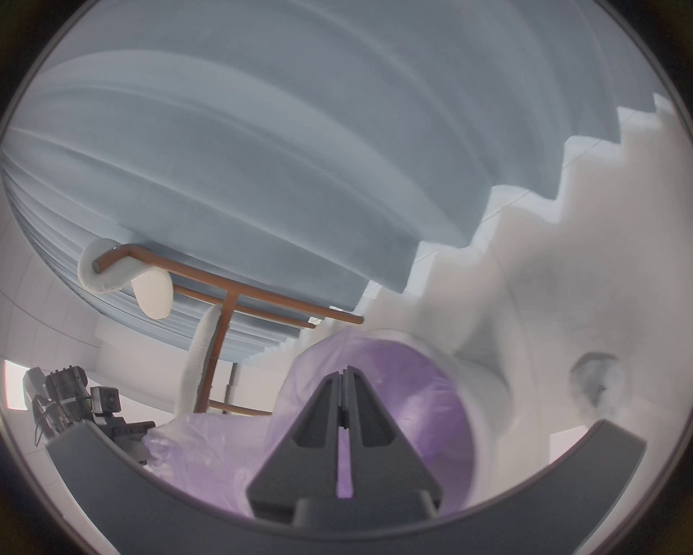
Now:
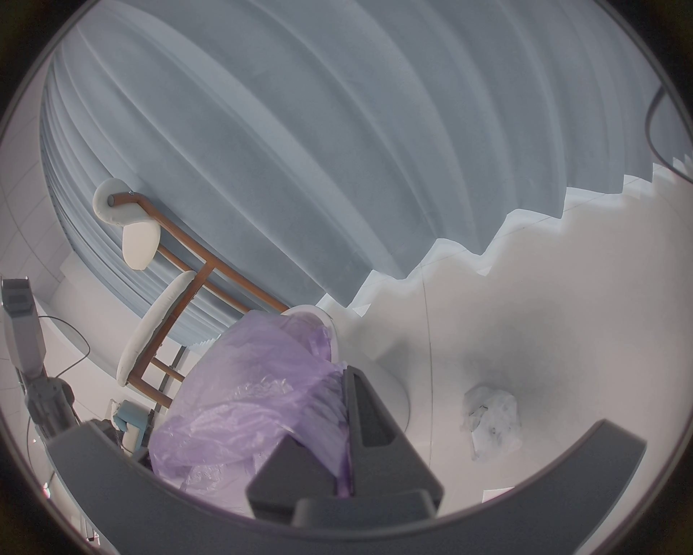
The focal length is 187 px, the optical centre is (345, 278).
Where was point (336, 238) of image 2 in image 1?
[373, 216]
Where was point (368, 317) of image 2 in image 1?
[430, 297]
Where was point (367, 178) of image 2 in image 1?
[402, 126]
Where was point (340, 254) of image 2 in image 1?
[382, 234]
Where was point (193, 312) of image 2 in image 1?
[234, 336]
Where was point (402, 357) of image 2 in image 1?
[489, 341]
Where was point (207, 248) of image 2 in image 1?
[224, 274]
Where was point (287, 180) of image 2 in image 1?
[292, 162]
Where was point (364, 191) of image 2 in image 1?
[402, 144]
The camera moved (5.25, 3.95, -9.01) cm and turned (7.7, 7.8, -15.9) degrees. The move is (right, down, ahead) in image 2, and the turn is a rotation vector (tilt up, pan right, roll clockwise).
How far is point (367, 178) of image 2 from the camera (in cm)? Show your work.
Same point in image 1: (402, 126)
Lens distortion: too large to triangulate
Depth by eye ≈ 32.7 cm
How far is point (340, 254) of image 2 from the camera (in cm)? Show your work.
Same point in image 1: (382, 234)
Lens distortion: small
With the camera's turn undone = (382, 234) rotated by (-7.7, -7.8, 15.9) degrees = (363, 268)
Parallax in x = 363 − 340 = 23 px
Pixels from centre = 363 − 345 = 18 px
Depth = (focal length × move right − pixels from centre × move ahead) / parallax = (187 × 5.25 − 18 × (-9.01)) / 23 = (981.75 − (-162.18)) / 23 = 1143.93 / 23 = 49.7 cm
